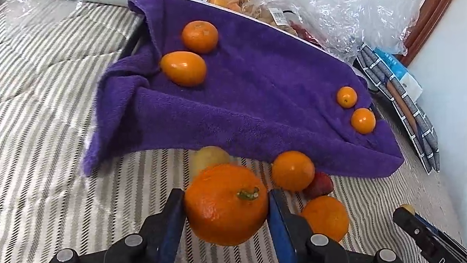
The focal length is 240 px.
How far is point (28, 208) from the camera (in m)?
0.101
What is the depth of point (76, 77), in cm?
17.7
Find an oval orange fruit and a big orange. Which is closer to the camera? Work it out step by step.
Oval orange fruit: at (183, 68), depth ~ 19.6 cm
Big orange: at (226, 200), depth ~ 9.9 cm
Depths: 9.9 < 19.6
Closer: big orange
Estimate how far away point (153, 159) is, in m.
0.160
